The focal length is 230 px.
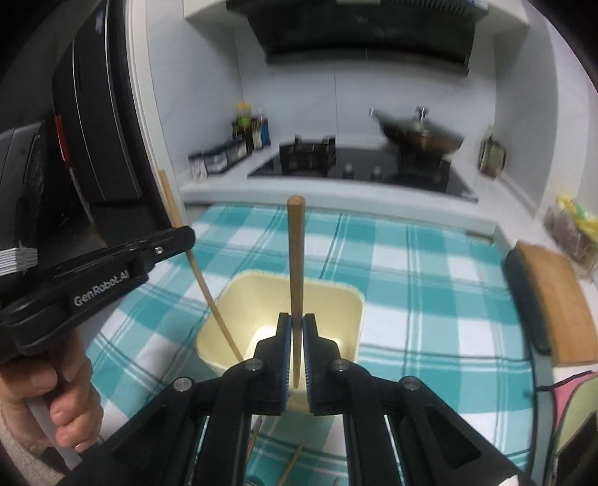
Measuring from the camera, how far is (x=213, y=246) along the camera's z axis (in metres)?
0.548

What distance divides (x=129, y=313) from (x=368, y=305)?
1.616ft

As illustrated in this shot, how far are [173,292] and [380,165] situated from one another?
754 millimetres

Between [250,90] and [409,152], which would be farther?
[250,90]

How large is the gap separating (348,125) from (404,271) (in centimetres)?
83.6

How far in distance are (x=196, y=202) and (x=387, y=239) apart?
2.101 ft

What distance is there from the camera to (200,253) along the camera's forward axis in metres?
0.533

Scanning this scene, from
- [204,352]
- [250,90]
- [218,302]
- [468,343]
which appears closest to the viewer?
[204,352]

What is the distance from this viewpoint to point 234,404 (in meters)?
0.058

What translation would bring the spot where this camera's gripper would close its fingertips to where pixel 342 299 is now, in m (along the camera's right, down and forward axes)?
(0.053, 0.011, 0.129)

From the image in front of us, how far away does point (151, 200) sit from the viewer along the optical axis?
0.721 metres

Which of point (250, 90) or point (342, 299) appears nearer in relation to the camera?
point (342, 299)

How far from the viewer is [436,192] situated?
0.559 m

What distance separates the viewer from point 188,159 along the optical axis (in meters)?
0.706

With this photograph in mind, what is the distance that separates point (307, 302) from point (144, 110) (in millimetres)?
745

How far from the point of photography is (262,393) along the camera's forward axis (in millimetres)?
70

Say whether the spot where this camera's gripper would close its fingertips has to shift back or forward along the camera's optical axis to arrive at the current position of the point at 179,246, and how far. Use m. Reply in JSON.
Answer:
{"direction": "forward", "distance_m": 0.023}

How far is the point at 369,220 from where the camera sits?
22.08 inches

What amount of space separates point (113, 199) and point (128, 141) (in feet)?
1.496

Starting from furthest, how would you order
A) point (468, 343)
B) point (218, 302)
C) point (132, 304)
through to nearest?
1. point (132, 304)
2. point (468, 343)
3. point (218, 302)

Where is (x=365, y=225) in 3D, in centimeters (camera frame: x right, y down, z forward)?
(17.3, -8.1, 54.7)

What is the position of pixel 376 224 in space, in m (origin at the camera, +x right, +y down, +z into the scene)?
(0.203, -0.086, 0.547)

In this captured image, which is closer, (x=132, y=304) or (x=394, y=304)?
(x=394, y=304)

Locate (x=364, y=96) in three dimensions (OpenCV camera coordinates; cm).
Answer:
(31.1, -73.2, 81.3)

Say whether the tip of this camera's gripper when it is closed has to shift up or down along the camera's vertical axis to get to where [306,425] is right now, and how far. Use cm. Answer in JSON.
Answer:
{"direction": "down", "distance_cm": 17.8}

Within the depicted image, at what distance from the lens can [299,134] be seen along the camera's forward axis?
3.423ft

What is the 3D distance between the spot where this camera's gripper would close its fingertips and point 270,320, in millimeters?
210
